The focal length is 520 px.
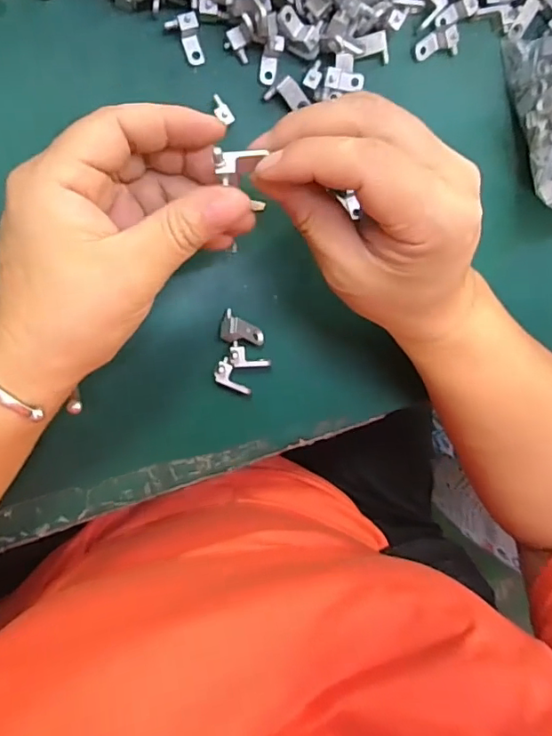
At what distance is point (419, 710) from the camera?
210 millimetres

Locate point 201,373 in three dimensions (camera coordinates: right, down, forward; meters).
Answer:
(-0.042, 0.003, 0.288)

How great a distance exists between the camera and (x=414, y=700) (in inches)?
8.37

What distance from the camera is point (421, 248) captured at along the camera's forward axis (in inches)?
7.53

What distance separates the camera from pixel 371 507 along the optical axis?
470mm

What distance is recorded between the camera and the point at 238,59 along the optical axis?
0.27 metres

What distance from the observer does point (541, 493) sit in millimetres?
279

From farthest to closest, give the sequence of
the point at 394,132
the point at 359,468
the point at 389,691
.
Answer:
the point at 359,468, the point at 389,691, the point at 394,132

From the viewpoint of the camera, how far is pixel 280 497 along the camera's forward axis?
36.5 centimetres

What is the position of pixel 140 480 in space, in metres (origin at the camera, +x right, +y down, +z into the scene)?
(-0.074, 0.061, 0.284)

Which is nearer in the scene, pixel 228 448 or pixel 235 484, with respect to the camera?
pixel 228 448

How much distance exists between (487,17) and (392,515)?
369mm

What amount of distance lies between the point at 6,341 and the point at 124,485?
125 millimetres

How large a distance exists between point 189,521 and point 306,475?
0.10 metres

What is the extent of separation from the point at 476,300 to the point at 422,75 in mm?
148

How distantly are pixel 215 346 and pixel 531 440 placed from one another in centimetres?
16.6

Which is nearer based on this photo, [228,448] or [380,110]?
[380,110]

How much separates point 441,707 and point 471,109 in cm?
30.0

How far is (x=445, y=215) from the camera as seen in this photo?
0.18m

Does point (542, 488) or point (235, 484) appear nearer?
point (542, 488)

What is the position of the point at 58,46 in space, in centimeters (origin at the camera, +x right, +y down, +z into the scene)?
(-11.4, -16.8, 25.4)

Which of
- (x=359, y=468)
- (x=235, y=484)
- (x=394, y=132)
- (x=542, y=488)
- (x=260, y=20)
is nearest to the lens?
(x=394, y=132)

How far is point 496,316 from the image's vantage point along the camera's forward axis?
10.14 inches
